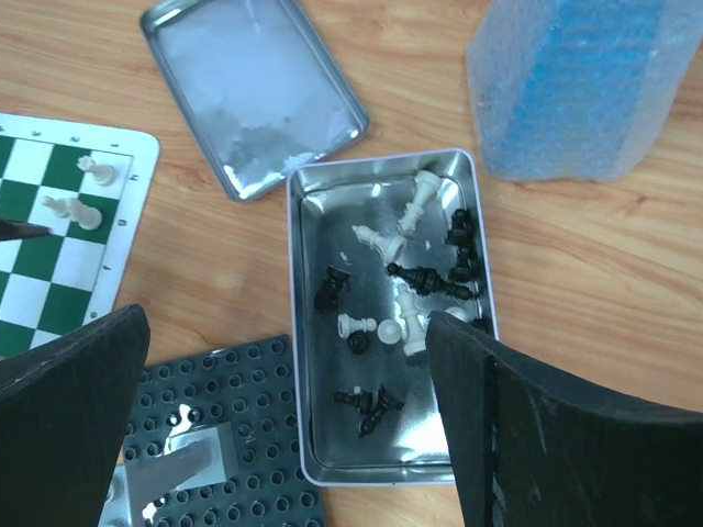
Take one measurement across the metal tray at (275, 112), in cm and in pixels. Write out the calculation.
True size ≈ 12.2 cm
Edge pixels: (184, 114), (318, 37)
Apparent size = √((318 - 184)² + (114 - 37)²) = 155 px
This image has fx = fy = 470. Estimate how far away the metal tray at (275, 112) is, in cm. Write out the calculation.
Distance = focal length · true size / apparent size = 470 · 12.2 / 155 = 37.0 cm
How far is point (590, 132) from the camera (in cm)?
26.3
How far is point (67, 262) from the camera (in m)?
0.363
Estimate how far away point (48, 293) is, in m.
0.360
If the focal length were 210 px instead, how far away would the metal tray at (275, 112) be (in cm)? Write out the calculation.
Distance = focal length · true size / apparent size = 210 · 12.2 / 155 = 16.5 cm
